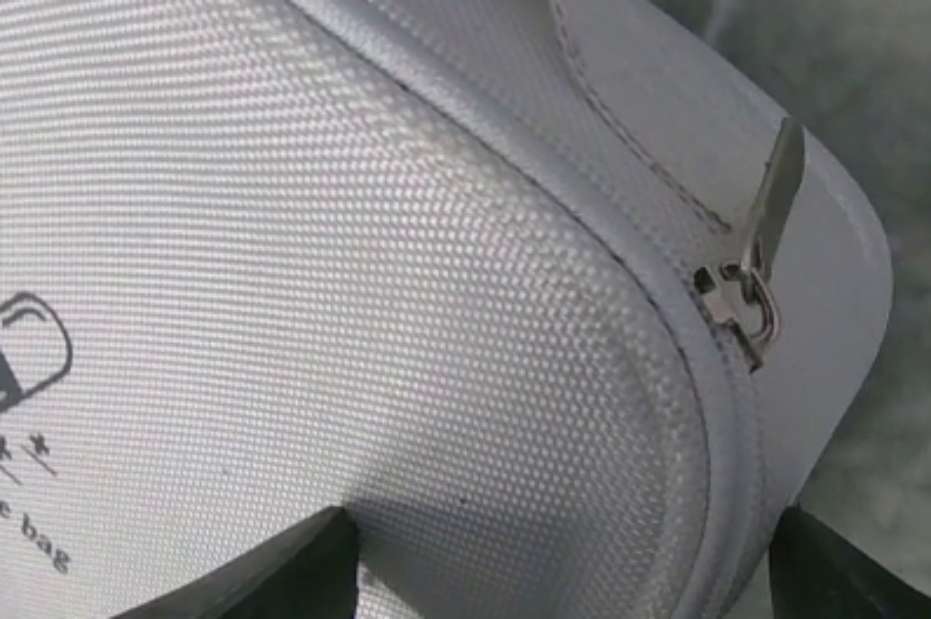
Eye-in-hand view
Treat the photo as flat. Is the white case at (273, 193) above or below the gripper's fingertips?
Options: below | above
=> above
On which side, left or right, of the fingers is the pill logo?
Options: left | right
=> left
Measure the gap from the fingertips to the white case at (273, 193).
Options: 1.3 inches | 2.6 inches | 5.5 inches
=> 2.6 inches
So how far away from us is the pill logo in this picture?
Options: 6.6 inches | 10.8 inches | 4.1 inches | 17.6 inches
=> 6.6 inches
